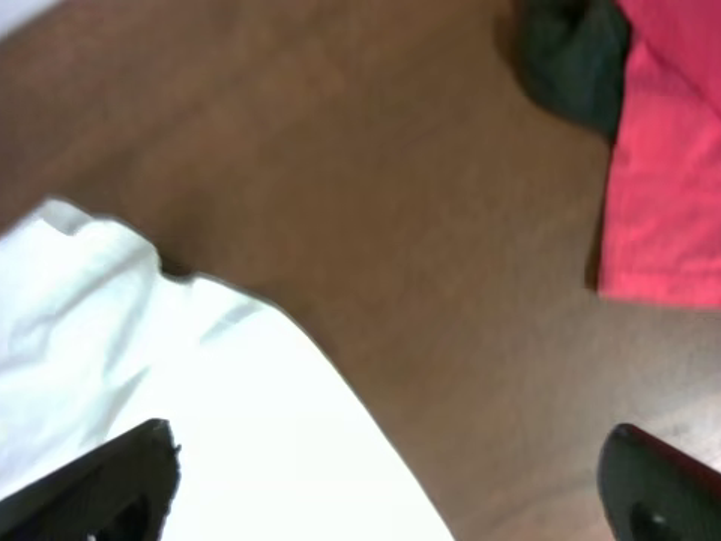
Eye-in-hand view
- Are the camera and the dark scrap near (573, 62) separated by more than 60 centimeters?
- No
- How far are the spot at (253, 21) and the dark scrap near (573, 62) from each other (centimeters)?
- 19.2 centimeters
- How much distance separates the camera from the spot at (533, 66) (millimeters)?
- 273 millimeters
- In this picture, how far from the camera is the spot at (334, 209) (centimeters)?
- 29.0 centimeters
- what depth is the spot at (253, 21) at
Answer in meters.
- 0.302 meters
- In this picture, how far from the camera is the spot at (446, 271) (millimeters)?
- 281 millimeters
